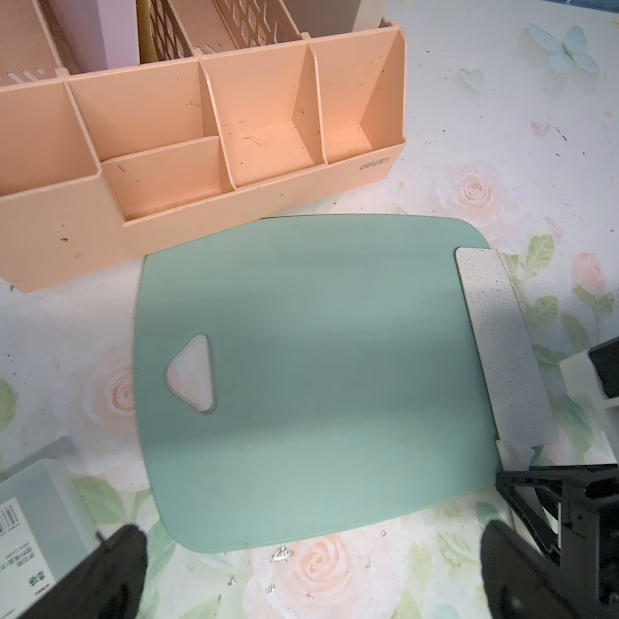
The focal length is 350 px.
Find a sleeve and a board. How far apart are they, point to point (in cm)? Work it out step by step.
Sleeve: at (4, 540), depth ≈ 19.6 cm
Board: at (311, 375), depth ≈ 28.3 cm
Difference across the image ≈ 18.8 cm
Depth difference = 28.3 - 19.6 = 8.7 cm
Straight-line distance = √(difference across the image² + depth difference²) = √(18.8² + 8.7²) = 20.7 cm
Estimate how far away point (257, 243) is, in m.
0.30
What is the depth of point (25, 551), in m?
0.20
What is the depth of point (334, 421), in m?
0.28
